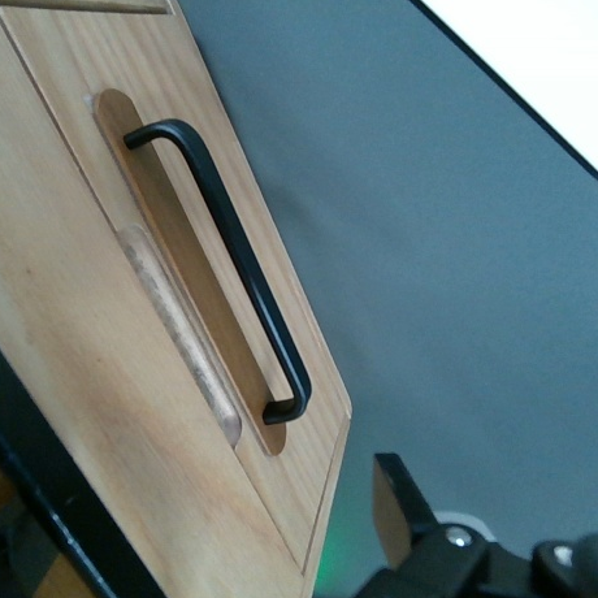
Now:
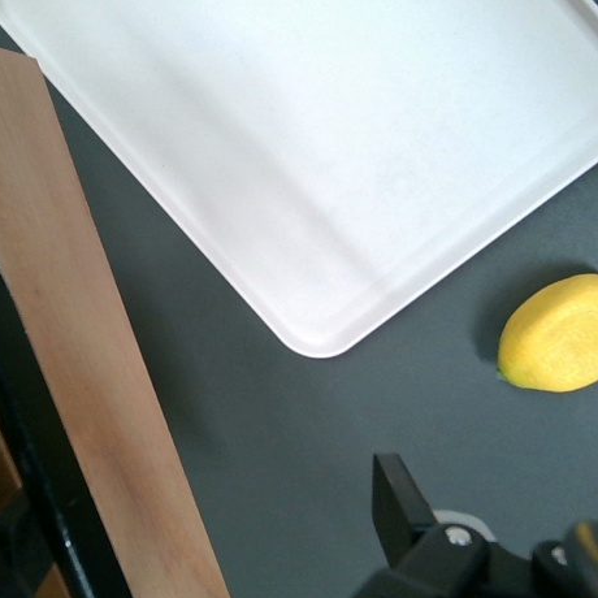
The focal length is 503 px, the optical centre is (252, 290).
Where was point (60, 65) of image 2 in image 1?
out of view
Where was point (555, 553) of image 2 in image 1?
on the gripper
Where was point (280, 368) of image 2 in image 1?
[590, 223]
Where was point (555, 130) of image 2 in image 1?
out of view
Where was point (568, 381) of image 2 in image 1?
out of view
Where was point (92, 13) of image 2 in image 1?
out of view
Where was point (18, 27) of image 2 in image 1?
out of view
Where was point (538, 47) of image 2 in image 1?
out of view
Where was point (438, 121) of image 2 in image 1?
out of view
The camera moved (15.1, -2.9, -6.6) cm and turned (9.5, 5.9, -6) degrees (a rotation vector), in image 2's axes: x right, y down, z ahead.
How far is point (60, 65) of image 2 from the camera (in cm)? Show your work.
Match in image 1: out of view, so can't triangulate
Estimated depth ~ 36.5 cm
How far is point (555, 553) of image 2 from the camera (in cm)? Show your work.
Match in image 1: it moves with the camera, so can't triangulate
Estimated depth ~ 8.9 cm
